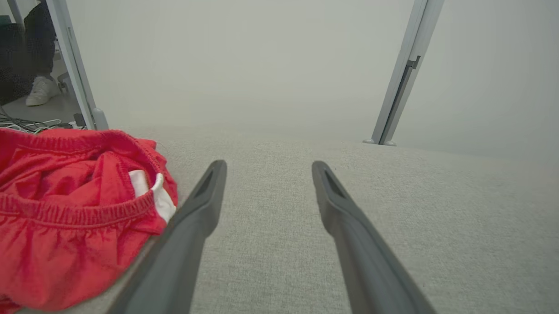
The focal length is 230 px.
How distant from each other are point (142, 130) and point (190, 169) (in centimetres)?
20.6

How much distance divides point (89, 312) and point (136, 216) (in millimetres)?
76

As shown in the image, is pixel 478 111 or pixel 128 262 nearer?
pixel 128 262

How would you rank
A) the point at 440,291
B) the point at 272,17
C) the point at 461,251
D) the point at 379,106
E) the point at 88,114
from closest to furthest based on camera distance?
the point at 440,291 → the point at 461,251 → the point at 272,17 → the point at 379,106 → the point at 88,114

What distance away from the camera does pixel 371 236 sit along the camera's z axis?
68mm

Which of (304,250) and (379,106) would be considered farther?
(379,106)

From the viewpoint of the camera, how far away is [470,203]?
0.953 ft

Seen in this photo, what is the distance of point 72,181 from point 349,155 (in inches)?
14.28

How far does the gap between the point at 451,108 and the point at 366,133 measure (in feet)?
0.823

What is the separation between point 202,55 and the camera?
25.97 inches

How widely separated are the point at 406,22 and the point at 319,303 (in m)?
0.670

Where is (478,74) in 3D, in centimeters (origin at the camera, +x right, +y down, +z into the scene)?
(55.2, -22.8, 59.9)

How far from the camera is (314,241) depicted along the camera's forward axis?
0.226 meters

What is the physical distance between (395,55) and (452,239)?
21.06 inches

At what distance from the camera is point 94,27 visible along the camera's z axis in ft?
2.134

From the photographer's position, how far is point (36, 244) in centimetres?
15.1

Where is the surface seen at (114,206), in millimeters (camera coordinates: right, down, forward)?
(-131, 40, 174)

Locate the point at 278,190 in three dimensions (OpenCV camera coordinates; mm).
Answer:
(0, 43, 285)

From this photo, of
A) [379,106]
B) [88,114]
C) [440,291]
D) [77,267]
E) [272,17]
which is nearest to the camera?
[77,267]

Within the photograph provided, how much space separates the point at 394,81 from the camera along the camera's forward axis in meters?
0.640

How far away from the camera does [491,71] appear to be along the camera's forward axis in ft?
1.935

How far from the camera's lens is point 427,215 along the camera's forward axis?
264 millimetres
